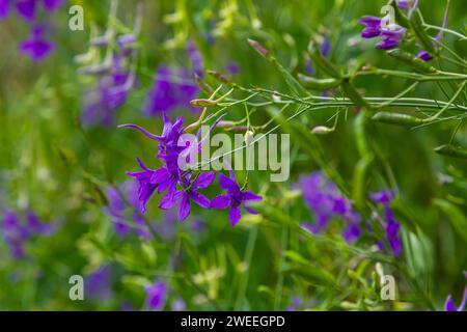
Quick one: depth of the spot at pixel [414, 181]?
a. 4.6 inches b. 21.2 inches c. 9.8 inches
b

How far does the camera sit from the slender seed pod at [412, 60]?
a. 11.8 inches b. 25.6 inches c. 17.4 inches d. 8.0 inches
a

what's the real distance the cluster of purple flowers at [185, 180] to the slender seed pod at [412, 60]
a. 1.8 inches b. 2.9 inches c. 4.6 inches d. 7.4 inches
b

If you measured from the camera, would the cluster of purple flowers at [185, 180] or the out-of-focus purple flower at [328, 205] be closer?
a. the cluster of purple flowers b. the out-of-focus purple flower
a

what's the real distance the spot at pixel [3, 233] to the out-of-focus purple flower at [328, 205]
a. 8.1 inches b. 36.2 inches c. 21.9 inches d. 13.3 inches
a

